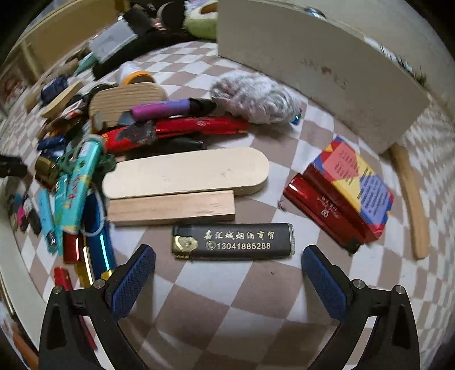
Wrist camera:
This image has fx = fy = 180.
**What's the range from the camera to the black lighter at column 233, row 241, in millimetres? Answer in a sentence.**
Looking through the camera, the black lighter at column 233, row 241 is about 105 mm away.

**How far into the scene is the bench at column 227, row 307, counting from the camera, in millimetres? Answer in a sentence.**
Relative to the camera, the bench at column 227, row 307 sits at a depth of 96 mm.

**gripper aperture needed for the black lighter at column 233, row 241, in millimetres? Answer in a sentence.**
To fit around the black lighter at column 233, row 241, the fingers should spread 23 mm.

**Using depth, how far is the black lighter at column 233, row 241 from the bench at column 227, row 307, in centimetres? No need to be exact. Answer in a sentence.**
The distance separating the black lighter at column 233, row 241 and the bench at column 227, row 307 is roughly 4 cm.

